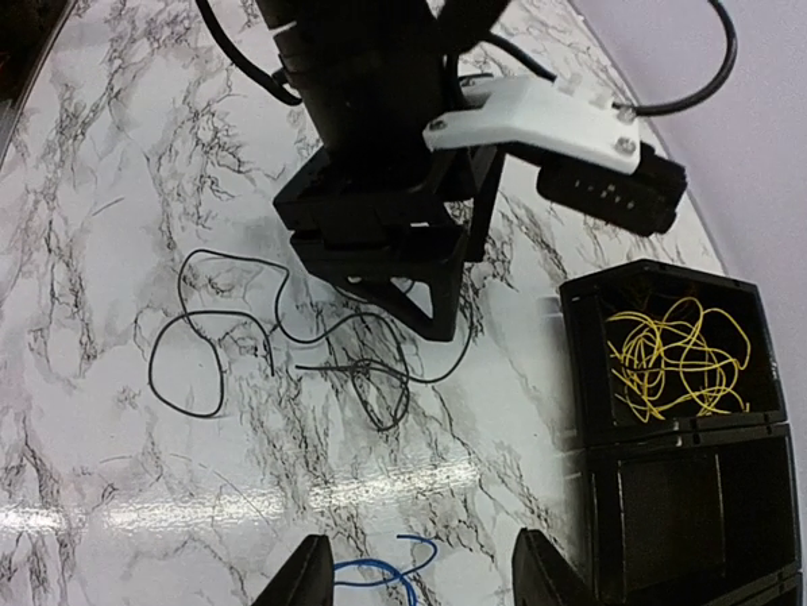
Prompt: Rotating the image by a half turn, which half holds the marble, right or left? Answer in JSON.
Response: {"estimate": "right"}

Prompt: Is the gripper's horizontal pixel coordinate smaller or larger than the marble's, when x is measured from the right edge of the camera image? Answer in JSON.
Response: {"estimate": "smaller"}

